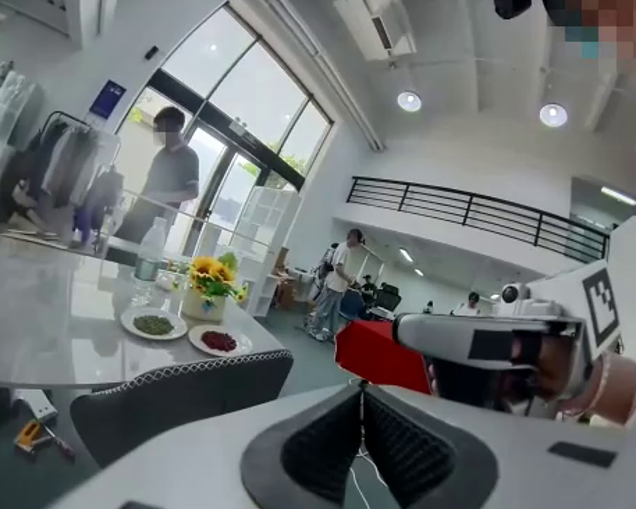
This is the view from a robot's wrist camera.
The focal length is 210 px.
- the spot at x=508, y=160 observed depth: 3.41 m
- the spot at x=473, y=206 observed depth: 3.71 m
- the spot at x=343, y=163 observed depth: 5.35 m
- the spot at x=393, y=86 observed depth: 4.55 m
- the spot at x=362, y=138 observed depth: 5.58 m
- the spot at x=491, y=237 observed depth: 3.20 m
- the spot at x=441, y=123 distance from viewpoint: 4.60 m
